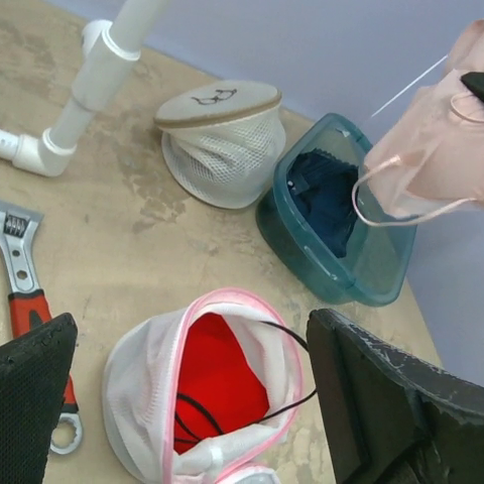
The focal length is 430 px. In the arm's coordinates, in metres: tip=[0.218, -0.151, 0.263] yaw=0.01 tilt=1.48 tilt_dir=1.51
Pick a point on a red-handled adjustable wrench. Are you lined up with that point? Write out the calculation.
Red-handled adjustable wrench: pixel (8, 221)
Going straight down, the gripper lands at: (7, 447)
Offset right in the image ~ -0.051 m
Offset up in the image ~ 0.178 m
Image right, in the arm's axes = (cos(yaw), sin(yaw)) = (cos(0.01), sin(0.01)) = (1.000, 0.010)
Image up, in the arm's axes = (-sin(yaw), cos(yaw)) = (-0.010, 1.000)
Move = offset right * image right + offset up * image up = -0.051 * (1.000, 0.010) + 0.178 * (-0.010, 1.000) = (-0.053, 0.177) m
New position = tip + move = (0.218, -0.151) + (-0.053, 0.177) = (0.165, 0.026) m
Length of the move = sqrt((-0.053)**2 + 0.177**2) = 0.185 m
Lined up (within 0.02 m)? 0.185 >= 0.02, so no
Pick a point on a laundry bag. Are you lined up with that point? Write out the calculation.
Laundry bag: pixel (204, 397)
Going straight down, the gripper lands at: (7, 447)
Offset right in the image ~ 0.153 m
Offset up in the image ~ 0.054 m
Image right, in the arm's axes = (cos(yaw), sin(yaw)) = (cos(0.01), sin(0.01)) = (1.000, 0.010)
Image up, in the arm's axes = (-sin(yaw), cos(yaw)) = (-0.010, 1.000)
Move = offset right * image right + offset up * image up = 0.153 * (1.000, 0.010) + 0.054 * (-0.010, 1.000) = (0.152, 0.056) m
New position = tip + move = (0.218, -0.151) + (0.152, 0.056) = (0.370, -0.095) m
Length of the move = sqrt(0.152**2 + 0.056**2) = 0.162 m
Lined up (within 0.02 m)? 0.162 >= 0.02, so no
